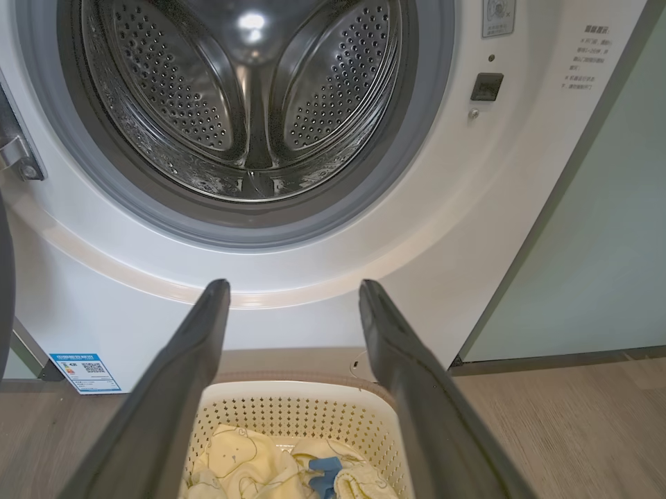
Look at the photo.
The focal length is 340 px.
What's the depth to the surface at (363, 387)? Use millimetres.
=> Around 435 mm.
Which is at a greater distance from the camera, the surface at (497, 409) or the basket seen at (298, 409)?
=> The surface at (497, 409).
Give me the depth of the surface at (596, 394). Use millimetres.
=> Around 632 mm.
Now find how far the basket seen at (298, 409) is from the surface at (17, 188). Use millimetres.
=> Around 409 mm.
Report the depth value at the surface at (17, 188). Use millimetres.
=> Around 273 mm.
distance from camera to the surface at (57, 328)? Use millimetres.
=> Around 392 mm.
